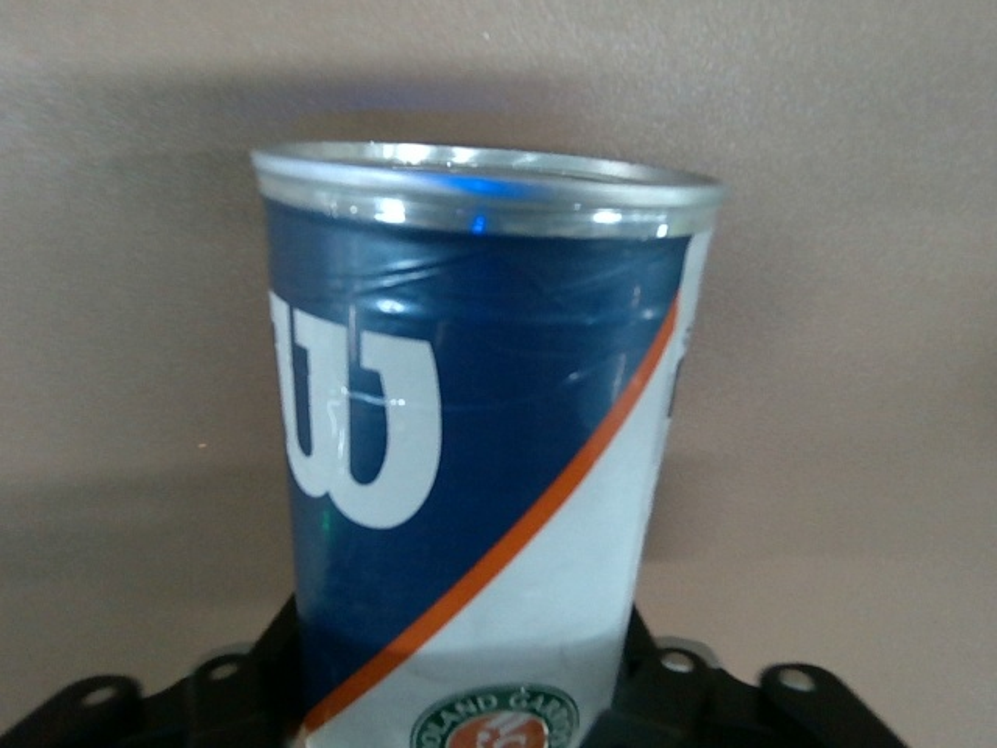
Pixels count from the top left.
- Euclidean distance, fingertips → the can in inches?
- It's 4.3 inches.
